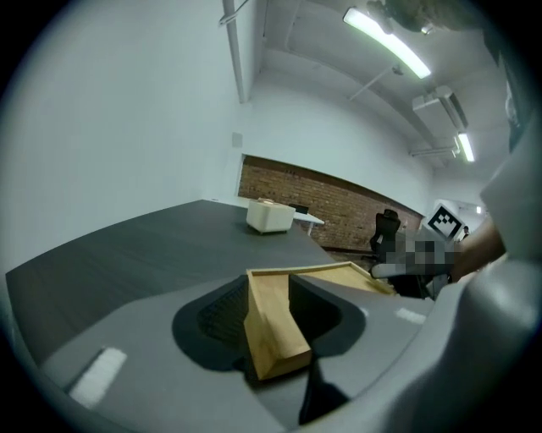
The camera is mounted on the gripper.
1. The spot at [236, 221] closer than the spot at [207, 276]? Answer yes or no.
no
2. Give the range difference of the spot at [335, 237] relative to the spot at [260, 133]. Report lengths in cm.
approx. 57.3 cm
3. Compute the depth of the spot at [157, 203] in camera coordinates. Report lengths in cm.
approx. 48.6 cm
